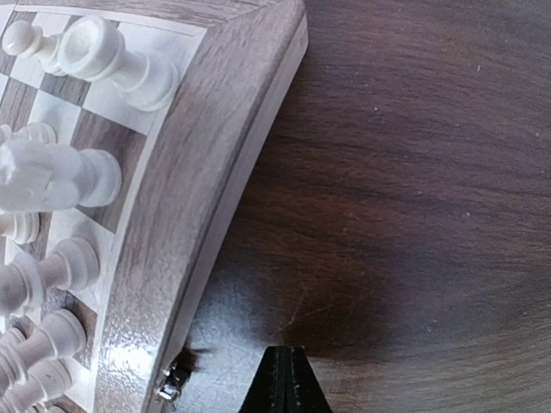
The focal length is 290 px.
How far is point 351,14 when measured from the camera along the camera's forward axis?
0.088 meters

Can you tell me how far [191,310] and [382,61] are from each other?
108mm

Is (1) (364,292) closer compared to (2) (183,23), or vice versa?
(2) (183,23)

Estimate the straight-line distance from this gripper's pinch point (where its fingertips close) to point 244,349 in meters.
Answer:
0.017

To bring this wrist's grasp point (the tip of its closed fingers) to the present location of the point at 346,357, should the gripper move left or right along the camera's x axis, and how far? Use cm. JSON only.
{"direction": "right", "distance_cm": 2.3}

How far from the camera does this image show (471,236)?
3.45 inches

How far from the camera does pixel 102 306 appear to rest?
7.9cm

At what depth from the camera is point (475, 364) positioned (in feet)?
0.294

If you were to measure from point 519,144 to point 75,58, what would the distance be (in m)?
0.137

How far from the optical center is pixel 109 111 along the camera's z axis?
0.240 ft

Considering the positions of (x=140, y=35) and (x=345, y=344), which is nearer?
(x=140, y=35)

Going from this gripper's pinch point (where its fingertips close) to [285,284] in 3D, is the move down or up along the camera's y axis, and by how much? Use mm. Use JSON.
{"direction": "up", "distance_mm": 28}

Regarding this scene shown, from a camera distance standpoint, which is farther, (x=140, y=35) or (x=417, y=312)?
(x=417, y=312)

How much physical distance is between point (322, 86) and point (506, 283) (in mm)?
101

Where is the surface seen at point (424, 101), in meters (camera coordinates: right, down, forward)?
(0.049, -0.035, 0.087)

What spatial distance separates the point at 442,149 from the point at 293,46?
5.9 centimetres

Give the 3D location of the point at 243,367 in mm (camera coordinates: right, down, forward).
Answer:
(-14, 63, 101)

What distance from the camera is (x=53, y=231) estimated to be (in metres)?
0.080

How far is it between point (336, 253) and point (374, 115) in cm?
4.7

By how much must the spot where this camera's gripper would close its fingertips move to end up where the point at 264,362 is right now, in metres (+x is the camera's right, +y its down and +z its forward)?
(-0.006, -0.007, -0.013)

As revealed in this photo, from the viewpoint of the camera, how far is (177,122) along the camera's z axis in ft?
0.234

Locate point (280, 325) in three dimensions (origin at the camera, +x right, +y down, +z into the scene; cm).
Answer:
(0.0, 4.3, 9.8)

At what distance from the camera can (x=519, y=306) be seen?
0.282ft

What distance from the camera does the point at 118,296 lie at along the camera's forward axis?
7.8cm

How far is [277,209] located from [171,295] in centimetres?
4.3
